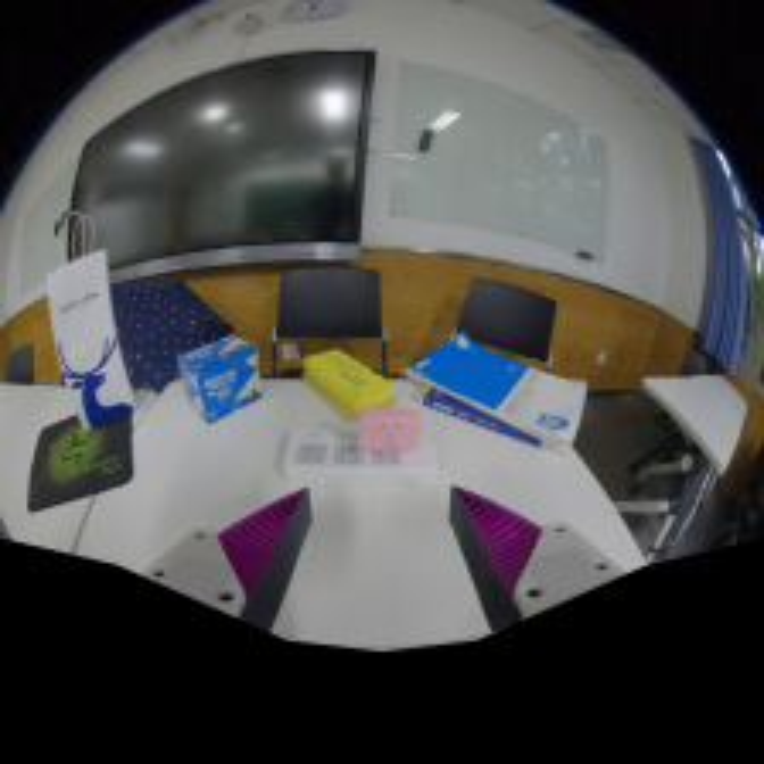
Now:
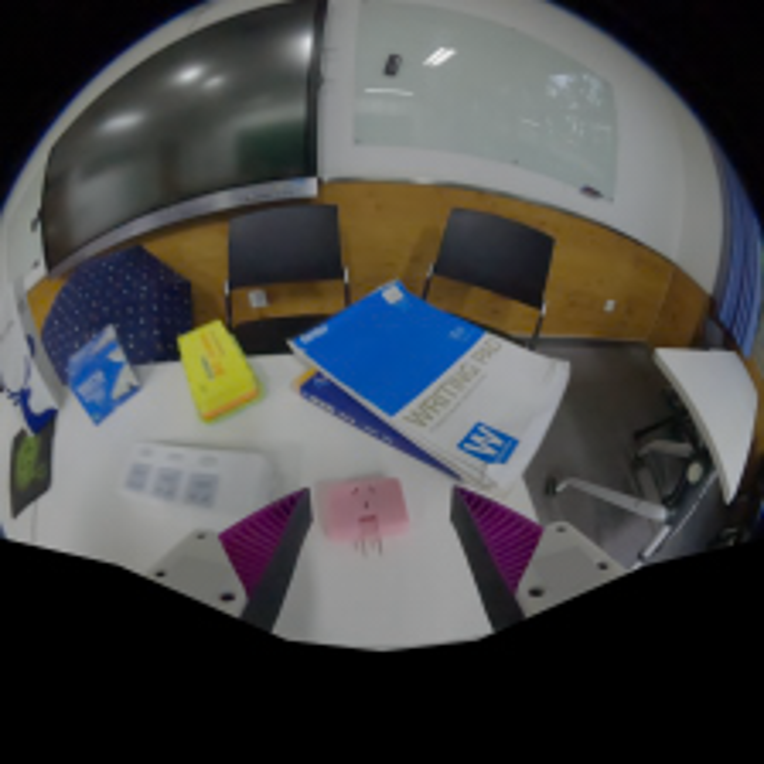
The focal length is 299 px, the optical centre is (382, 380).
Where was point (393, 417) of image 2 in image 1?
[495, 411]
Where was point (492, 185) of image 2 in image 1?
[502, 256]
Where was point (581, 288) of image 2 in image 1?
[575, 344]
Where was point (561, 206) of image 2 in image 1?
[558, 271]
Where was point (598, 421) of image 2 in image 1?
[596, 460]
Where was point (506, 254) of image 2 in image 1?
[517, 316]
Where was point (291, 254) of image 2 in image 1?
[337, 310]
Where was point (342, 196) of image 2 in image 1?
[377, 262]
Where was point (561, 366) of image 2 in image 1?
[580, 385]
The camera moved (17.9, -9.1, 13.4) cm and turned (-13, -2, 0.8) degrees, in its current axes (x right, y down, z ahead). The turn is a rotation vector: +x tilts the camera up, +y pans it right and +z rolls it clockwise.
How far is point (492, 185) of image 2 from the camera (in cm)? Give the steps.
In image 1: (502, 256)
Lens distortion: too large to triangulate
Depth ≈ 111.4 cm
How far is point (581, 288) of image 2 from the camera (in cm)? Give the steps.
In image 1: (575, 344)
Lens distortion: too large to triangulate
Depth ≈ 155.8 cm
